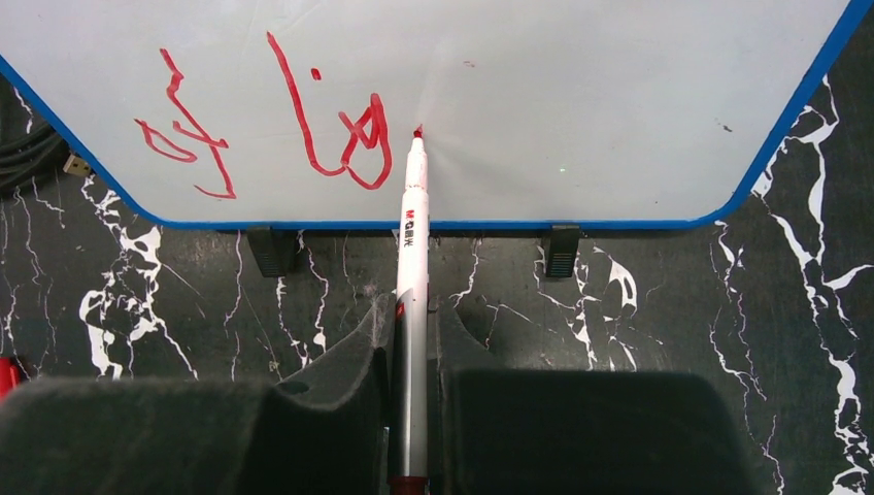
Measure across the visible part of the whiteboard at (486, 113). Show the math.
Physical size ≈ 29.6 cm
Opposite edges: (44, 113), (796, 113)
Size in the image = 796 - 44 = 752 px
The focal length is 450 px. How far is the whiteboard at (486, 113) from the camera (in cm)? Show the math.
Distance = focal length · physical size / size in the image = 450 · 29.6 / 752 = 17.7 cm
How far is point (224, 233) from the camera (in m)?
0.26
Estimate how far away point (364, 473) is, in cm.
6.1
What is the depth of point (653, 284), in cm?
23.3
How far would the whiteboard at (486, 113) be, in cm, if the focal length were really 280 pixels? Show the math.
Distance = focal length · physical size / size in the image = 280 · 29.6 / 752 = 11.0 cm
